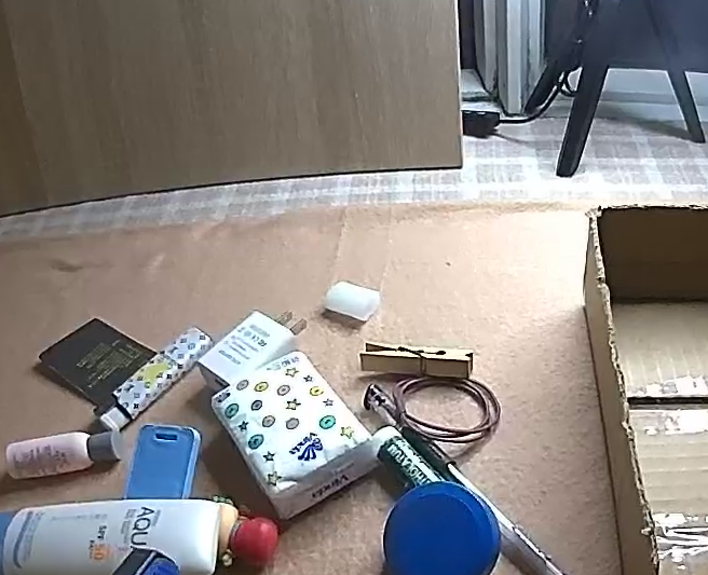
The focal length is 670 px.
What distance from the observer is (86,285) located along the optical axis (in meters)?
0.470

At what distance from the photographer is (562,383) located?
33.2 cm

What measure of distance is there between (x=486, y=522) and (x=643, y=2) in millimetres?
403

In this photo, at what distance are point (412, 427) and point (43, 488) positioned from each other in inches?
8.25

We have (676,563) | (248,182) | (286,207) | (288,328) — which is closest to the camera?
(676,563)

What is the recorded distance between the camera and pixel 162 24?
0.489 metres

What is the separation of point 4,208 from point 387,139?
1.246 feet

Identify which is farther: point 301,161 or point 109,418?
point 301,161

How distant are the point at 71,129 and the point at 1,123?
80 millimetres

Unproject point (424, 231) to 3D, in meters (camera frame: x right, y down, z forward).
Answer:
(0.047, -0.038, 0.450)

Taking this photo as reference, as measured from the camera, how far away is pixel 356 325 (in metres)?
0.391

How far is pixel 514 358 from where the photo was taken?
351 mm

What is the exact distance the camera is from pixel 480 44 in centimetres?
57.5

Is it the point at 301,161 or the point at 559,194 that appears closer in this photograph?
the point at 559,194

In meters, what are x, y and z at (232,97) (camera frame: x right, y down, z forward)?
(-0.099, -0.151, 0.512)

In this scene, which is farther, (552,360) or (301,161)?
(301,161)

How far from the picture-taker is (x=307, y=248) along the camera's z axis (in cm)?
45.7

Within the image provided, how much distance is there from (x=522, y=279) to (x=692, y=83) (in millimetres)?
340

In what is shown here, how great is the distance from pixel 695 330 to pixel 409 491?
0.190 meters

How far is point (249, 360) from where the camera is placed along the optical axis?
0.351 meters

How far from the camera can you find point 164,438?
1.028ft

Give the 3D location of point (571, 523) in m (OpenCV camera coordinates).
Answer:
(0.095, 0.104, 0.270)

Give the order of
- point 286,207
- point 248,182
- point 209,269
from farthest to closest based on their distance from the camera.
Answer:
1. point 248,182
2. point 286,207
3. point 209,269
